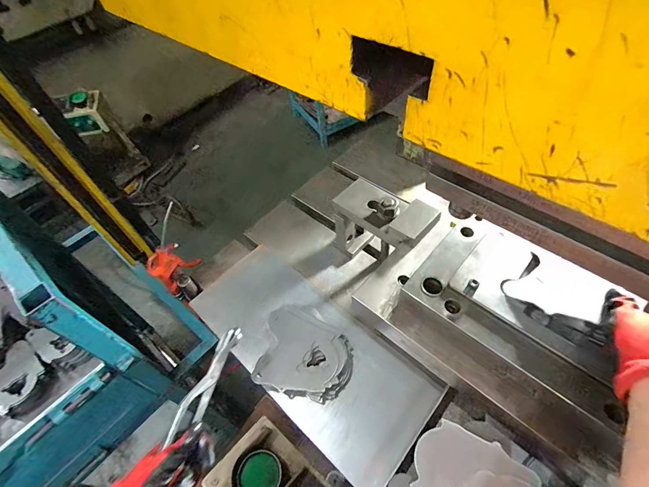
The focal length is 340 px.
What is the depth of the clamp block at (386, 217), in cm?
64.4
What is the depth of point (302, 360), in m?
0.57
